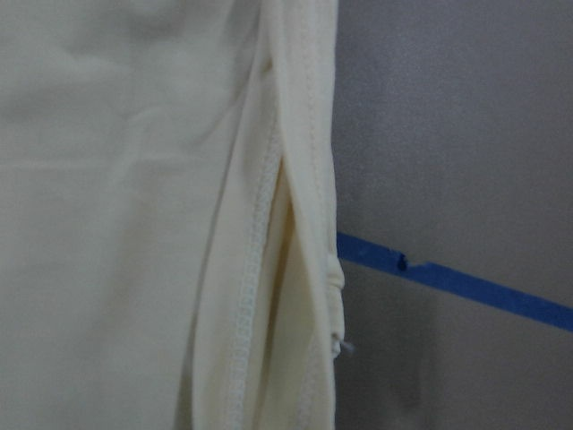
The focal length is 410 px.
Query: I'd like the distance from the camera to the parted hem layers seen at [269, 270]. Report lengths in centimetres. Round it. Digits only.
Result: 15
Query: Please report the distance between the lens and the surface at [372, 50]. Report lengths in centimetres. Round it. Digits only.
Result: 18
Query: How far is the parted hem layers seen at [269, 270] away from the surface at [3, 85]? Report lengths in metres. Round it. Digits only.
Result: 0.12
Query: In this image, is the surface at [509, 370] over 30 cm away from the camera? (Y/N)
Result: N
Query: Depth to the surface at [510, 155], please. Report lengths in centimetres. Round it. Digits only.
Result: 19
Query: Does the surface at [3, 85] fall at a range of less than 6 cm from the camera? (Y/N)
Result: N
